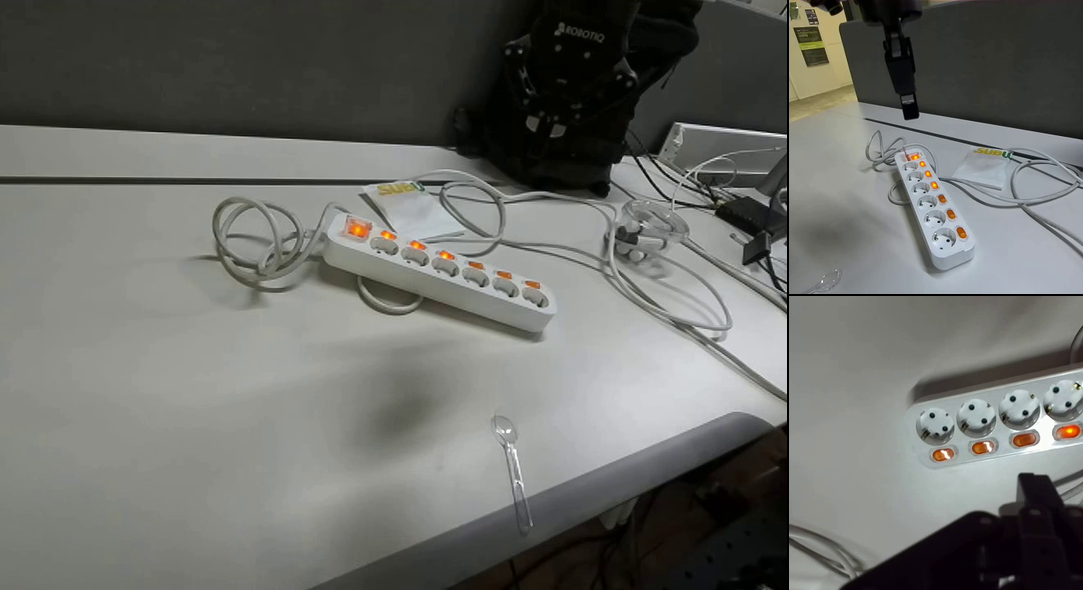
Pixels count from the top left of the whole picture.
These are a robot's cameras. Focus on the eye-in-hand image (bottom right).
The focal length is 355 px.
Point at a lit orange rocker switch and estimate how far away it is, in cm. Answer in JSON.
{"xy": [1068, 431], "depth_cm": 33.9}
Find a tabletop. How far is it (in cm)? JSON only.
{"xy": [853, 408], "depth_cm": 39.0}
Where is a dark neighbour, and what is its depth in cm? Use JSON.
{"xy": [1024, 439], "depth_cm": 34.7}
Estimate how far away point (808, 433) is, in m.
0.41
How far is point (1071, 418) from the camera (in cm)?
33.6
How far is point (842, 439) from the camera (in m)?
0.41
